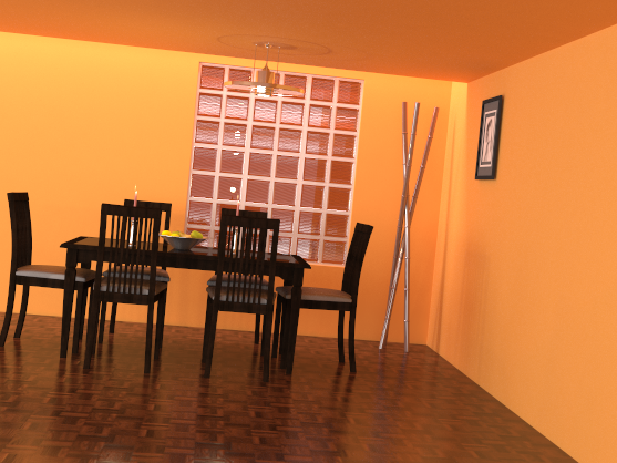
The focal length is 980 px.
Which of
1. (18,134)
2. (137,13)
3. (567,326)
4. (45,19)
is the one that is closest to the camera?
(567,326)

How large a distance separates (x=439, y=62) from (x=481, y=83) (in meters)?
0.54

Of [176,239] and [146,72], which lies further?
[146,72]

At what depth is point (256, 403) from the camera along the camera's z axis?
4.33 m

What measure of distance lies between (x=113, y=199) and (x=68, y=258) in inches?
56.7

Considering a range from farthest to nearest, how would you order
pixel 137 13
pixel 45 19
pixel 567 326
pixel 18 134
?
pixel 18 134 → pixel 45 19 → pixel 137 13 → pixel 567 326

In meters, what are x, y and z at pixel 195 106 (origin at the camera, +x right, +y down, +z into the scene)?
(-0.73, -0.81, 6.38)

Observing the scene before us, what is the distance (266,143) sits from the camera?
6.43 meters

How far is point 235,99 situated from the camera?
6.39 meters

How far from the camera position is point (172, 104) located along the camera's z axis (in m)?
6.34

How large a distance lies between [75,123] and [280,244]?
1523mm

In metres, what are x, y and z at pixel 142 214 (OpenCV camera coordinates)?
(-0.79, -0.08, 4.71)

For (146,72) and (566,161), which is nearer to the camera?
(566,161)

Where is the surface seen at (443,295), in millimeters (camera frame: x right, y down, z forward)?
(859, 404, 6225)

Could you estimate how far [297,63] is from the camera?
19.5 feet

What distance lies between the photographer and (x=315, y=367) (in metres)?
5.36

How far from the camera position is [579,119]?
13.5ft

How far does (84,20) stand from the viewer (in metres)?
5.06

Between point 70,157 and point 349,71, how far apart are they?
189 centimetres

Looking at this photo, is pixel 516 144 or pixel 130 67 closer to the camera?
pixel 516 144

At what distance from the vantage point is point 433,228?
21.5ft

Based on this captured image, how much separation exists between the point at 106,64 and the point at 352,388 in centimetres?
277

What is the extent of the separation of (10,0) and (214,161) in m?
2.02
